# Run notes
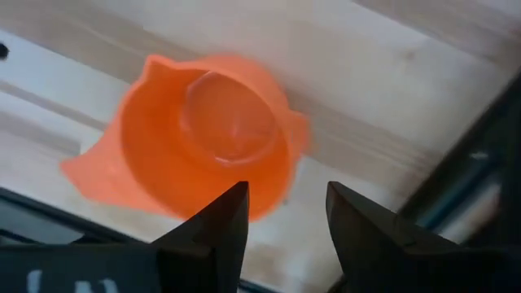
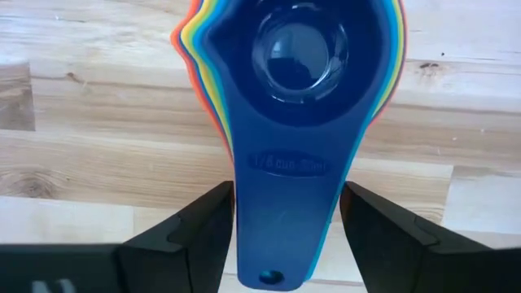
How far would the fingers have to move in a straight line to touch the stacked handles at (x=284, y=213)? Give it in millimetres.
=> 16 mm
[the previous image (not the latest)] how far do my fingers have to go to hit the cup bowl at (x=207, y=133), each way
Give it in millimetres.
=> left 45 mm / up 8 mm / forward 58 mm
